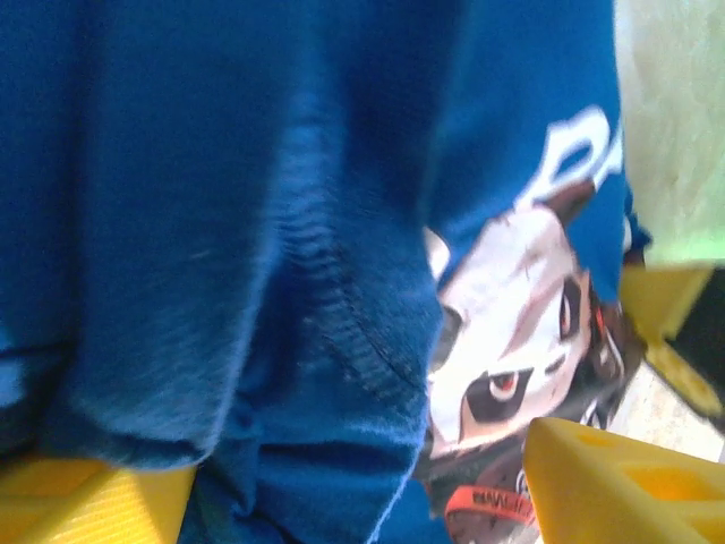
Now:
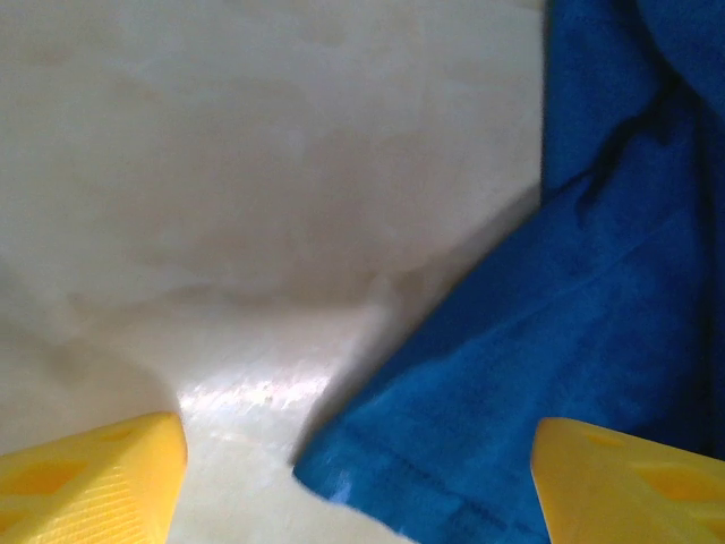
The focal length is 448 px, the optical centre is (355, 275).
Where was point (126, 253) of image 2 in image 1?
out of view
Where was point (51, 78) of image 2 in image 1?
out of view
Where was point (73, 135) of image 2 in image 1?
out of view
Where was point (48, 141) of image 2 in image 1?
out of view
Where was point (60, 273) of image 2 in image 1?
out of view
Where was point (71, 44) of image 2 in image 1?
out of view
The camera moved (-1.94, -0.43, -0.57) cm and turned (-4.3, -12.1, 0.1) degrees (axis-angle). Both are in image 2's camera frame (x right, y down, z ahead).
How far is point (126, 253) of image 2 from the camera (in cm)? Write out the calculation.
Same point in image 1: out of view, so can't triangulate
Depth by eye ≈ 8.6 cm
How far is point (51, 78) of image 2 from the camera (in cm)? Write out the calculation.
Same point in image 1: out of view, so can't triangulate
Depth by eye ≈ 7.4 cm
